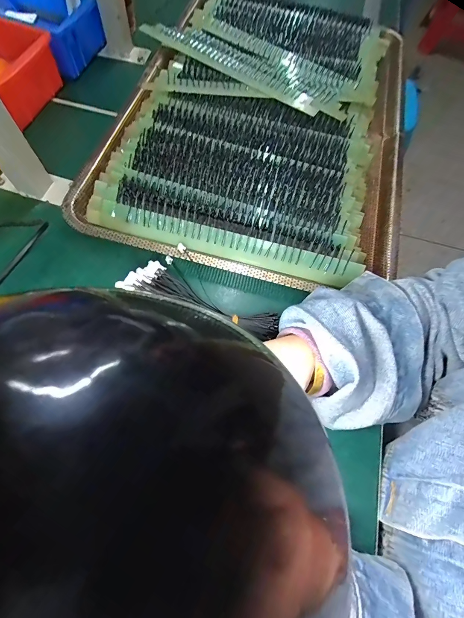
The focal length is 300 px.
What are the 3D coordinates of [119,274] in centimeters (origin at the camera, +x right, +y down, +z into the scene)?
(-12.4, -3.8, 33.7)

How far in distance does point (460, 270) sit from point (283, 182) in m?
0.210

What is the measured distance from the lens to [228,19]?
1.619ft

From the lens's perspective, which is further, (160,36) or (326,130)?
(160,36)

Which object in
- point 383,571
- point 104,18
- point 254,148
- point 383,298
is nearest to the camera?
point 383,571

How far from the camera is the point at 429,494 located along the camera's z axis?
222mm

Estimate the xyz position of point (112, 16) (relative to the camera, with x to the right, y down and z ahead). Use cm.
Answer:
(-17.2, -42.0, 44.3)

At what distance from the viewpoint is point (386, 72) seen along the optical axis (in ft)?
1.644

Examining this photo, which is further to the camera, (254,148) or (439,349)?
(254,148)

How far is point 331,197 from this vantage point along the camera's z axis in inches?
14.20

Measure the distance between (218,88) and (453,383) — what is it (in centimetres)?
46.1

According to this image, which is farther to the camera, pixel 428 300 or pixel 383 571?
pixel 428 300

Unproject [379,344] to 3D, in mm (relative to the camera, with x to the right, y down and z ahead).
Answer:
(117, 28, 238)

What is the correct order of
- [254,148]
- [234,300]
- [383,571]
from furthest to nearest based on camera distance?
[254,148], [234,300], [383,571]

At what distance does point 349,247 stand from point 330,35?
1.330 ft

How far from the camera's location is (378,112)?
456 millimetres

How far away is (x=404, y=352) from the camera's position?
26.0 cm

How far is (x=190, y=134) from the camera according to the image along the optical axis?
385 millimetres

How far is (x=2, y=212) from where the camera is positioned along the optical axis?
1.202ft

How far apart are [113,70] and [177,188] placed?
306 millimetres

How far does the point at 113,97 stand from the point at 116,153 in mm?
194

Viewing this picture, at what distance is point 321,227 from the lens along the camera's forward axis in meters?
0.347

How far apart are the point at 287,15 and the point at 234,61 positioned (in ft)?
0.591
